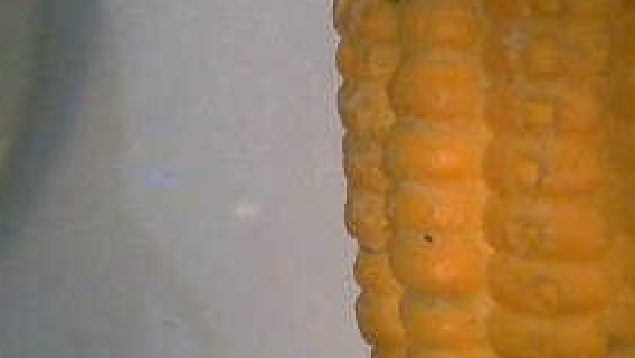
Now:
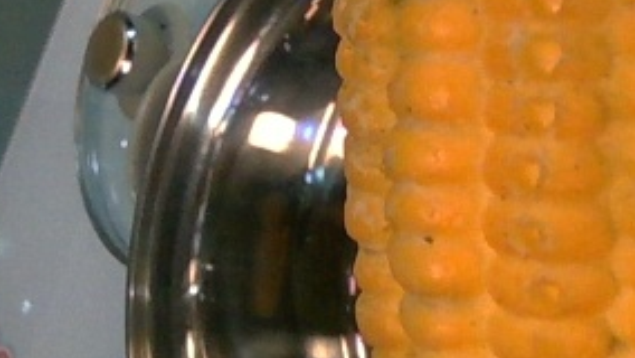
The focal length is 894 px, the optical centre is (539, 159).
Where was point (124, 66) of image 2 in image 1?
out of view
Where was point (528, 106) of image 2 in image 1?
moved
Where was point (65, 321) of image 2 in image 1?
out of view
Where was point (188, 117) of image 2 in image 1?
out of view
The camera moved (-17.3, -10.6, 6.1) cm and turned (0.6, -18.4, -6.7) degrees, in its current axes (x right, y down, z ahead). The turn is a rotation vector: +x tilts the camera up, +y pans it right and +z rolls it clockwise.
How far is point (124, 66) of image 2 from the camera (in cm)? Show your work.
In image 1: out of view, so can't triangulate
Depth ≈ 48.4 cm
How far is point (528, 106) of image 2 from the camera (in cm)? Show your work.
In image 1: it moved, so can't triangulate
Depth ≈ 6.4 cm
